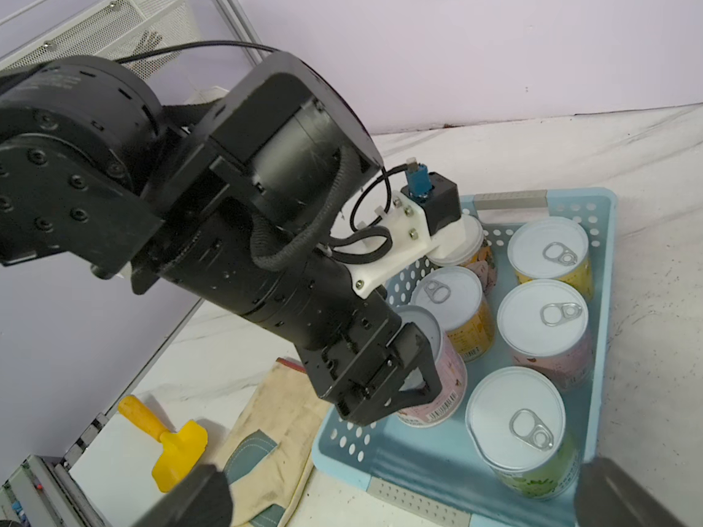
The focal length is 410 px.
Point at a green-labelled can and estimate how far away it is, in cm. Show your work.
Pixel: (522, 438)
Edges: (478, 452), (564, 417)
Span in the image = sqrt((564 - 478)^2 + (452 - 417)^2) = 93 px
Real span: about 6.8 cm
Distance = focal length * real span / span in the image = 410 * 6.8 / 93 = 30.0 cm
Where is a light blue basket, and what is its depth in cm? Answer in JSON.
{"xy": [423, 469], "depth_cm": 37.7}
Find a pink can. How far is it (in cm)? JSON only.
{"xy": [444, 407], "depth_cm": 33.6}
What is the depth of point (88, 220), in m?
0.164
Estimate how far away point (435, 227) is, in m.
0.275
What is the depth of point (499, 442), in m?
0.307
